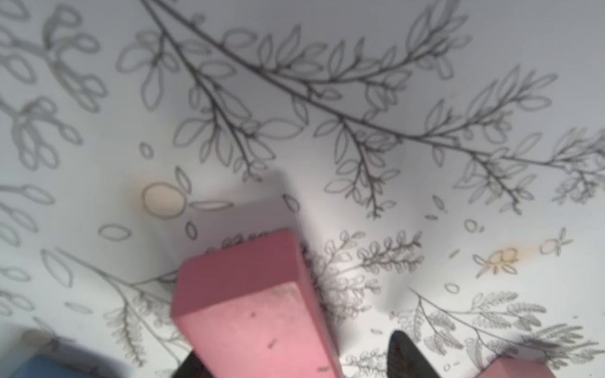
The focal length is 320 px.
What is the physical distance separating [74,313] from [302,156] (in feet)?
0.230

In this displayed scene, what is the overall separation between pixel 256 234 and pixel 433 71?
0.169 ft

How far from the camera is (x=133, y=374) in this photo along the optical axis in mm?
101

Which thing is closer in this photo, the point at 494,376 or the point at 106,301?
the point at 106,301

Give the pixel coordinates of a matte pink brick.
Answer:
[258, 325]

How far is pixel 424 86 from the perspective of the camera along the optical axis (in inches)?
2.52

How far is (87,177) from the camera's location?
64 millimetres

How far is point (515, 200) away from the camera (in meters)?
0.086

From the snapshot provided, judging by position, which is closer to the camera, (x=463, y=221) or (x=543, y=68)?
(x=543, y=68)

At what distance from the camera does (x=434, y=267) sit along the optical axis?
0.312 feet

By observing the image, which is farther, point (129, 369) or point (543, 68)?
point (129, 369)

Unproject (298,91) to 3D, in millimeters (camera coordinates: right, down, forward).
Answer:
(-1, -18, 61)

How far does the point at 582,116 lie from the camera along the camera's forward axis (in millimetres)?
74

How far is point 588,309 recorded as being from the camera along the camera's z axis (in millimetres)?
121

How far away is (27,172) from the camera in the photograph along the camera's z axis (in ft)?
0.201

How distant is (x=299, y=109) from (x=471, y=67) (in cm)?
3.5

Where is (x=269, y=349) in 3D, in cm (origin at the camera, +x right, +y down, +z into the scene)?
(-0.8, 3.6, 8.1)
